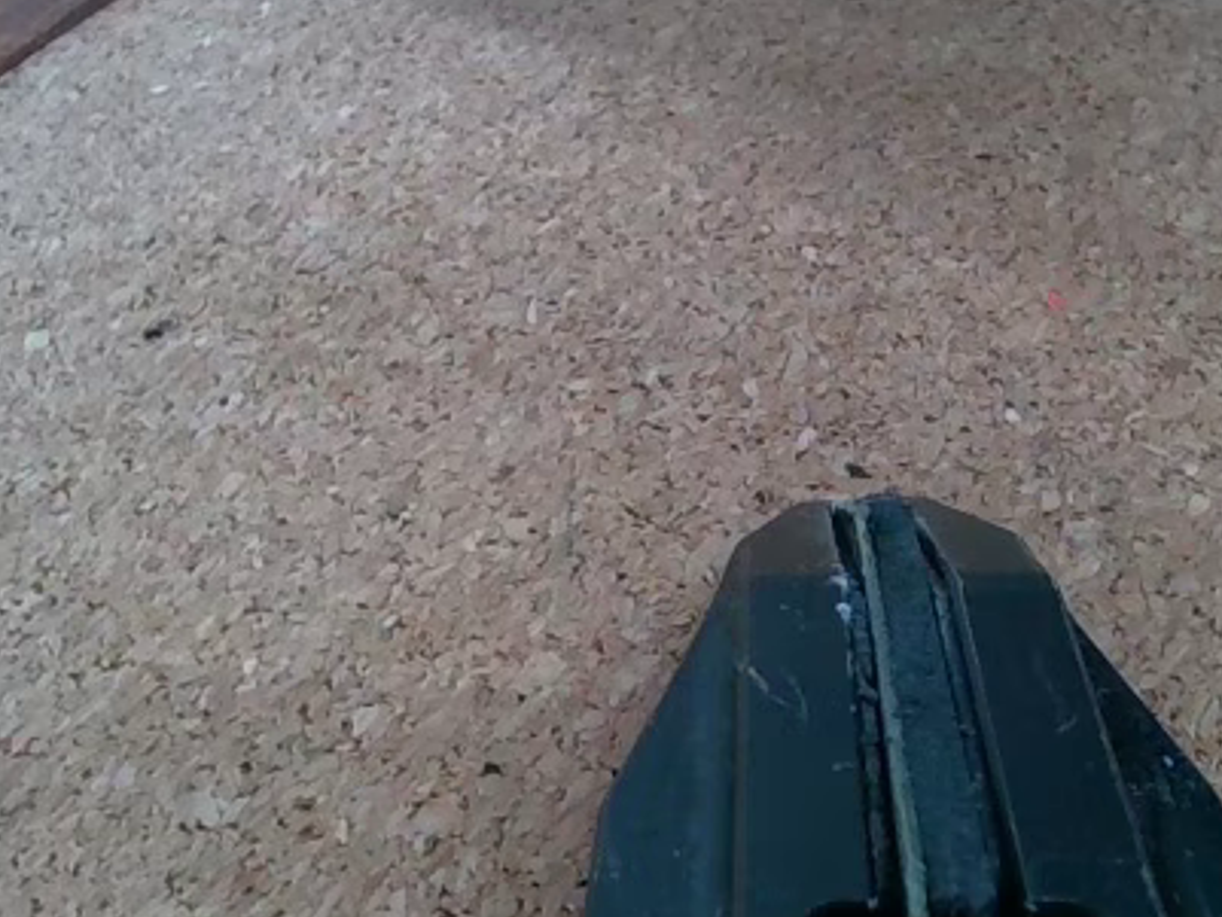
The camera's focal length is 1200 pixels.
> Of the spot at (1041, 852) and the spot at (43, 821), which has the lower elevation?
The spot at (43, 821)
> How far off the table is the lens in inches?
3.8 inches
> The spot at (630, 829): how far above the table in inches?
1.2 inches
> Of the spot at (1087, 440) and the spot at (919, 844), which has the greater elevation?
The spot at (919, 844)
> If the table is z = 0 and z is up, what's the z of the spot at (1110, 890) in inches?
1.3 inches
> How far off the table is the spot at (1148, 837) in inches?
1.2 inches
